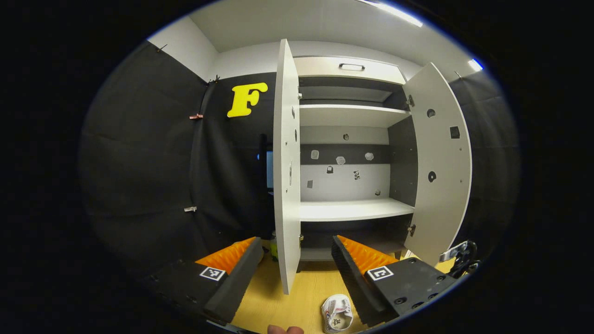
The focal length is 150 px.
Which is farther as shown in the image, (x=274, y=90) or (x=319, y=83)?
(x=274, y=90)

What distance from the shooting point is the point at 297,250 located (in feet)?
1.340

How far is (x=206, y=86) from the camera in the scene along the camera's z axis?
3.028 feet

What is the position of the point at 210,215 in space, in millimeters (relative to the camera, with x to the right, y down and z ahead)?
(-596, 373, 863)

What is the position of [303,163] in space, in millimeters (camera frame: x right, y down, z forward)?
(37, -29, 771)

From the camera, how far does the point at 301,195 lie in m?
0.774

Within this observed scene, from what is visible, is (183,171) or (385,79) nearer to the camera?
(385,79)

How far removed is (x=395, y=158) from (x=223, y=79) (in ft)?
4.842

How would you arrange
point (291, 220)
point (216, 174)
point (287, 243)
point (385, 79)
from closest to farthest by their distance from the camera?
point (287, 243)
point (291, 220)
point (385, 79)
point (216, 174)

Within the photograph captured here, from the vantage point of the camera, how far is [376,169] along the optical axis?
0.720 meters

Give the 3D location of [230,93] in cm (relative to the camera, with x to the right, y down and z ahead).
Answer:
(-52.8, -68.7, 96.5)

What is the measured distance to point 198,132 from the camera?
0.867 meters

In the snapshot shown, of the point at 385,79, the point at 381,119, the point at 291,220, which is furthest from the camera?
the point at 381,119

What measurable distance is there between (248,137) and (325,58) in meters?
0.726

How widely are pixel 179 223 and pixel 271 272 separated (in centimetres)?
64.2

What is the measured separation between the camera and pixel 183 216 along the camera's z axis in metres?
0.693

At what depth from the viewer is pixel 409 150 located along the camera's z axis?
502mm

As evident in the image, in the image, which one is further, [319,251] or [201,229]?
[201,229]

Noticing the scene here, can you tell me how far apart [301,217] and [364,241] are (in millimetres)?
343

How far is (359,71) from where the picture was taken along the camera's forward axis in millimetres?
459

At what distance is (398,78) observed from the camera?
42.9cm

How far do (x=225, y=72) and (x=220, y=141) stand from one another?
0.853 m

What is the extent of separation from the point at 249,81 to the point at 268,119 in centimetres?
47.1
